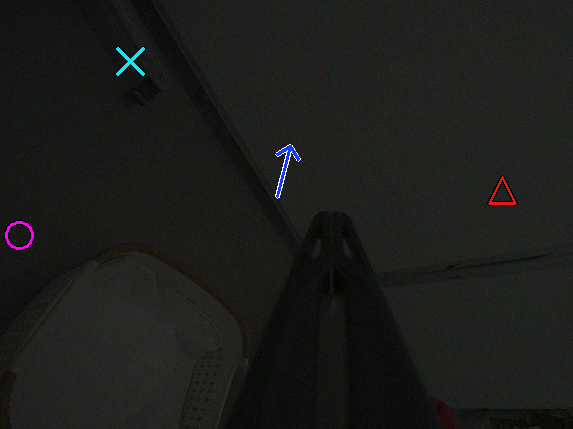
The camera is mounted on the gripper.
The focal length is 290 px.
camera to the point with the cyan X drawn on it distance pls Approximately 58.9 centimeters.
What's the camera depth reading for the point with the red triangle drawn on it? Its depth is about 60.5 centimeters.
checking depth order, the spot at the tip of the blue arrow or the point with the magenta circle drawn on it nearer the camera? Closer: the point with the magenta circle drawn on it
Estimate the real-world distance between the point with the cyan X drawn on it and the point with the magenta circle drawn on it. Close to 38.1 centimeters.
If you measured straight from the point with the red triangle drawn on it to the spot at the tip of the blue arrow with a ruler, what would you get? About 50.0 centimeters apart.
